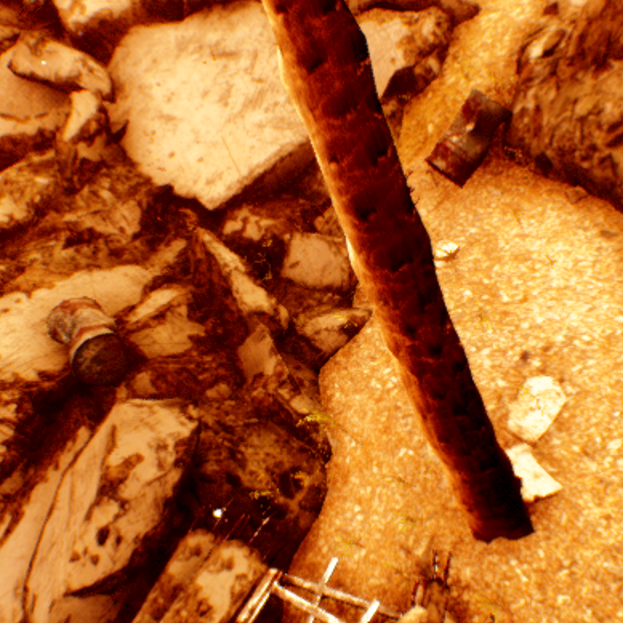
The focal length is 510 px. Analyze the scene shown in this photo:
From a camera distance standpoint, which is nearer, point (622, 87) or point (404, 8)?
point (622, 87)

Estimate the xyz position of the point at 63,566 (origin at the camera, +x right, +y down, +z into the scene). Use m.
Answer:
(-1.72, 1.79, 3.60)

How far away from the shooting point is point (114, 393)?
5.04 metres

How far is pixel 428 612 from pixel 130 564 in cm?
210

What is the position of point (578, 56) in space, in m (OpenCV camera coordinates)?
(2.60, -2.45, 4.95)

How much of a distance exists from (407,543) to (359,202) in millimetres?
2737

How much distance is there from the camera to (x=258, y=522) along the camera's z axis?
4123mm

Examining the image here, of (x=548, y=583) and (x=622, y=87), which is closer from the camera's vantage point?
(x=548, y=583)

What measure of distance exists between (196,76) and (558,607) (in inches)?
296

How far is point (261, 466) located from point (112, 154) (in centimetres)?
503

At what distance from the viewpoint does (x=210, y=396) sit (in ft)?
16.8

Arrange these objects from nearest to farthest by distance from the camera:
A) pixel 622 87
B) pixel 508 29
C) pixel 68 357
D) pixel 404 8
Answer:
pixel 622 87 < pixel 68 357 < pixel 508 29 < pixel 404 8

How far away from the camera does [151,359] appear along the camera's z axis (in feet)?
17.0

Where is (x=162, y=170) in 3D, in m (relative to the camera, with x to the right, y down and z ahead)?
(-1.91, -1.81, 6.96)

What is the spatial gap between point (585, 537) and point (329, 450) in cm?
218

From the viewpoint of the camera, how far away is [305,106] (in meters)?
2.02

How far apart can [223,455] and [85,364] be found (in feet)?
5.13

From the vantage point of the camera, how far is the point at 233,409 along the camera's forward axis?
502 cm

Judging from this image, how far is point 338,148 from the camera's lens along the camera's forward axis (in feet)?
6.51

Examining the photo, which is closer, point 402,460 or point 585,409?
point 585,409

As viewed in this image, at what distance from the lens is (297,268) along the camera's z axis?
586 cm

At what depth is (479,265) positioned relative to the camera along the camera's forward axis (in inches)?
201

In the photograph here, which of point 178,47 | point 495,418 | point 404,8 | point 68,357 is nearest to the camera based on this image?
point 495,418
